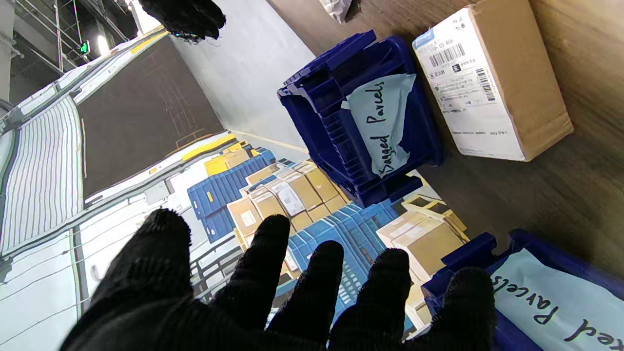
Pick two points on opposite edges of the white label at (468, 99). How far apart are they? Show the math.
Actual span ≈ 12.5 cm
Opposite edges: (439, 23), (491, 157)
Span in the image = √((491 − 439)² + (157 − 23)²) = 144 px
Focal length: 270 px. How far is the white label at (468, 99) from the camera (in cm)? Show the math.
Depth = focal length × actual span / span in the image = 270 × 12.5 / 144 = 23.4 cm
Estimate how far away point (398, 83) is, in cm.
33.4
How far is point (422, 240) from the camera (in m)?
0.521
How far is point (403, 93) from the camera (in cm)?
34.1
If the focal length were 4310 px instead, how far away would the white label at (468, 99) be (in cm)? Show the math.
Depth = focal length × actual span / span in the image = 4310 × 12.5 / 144 = 374.1 cm
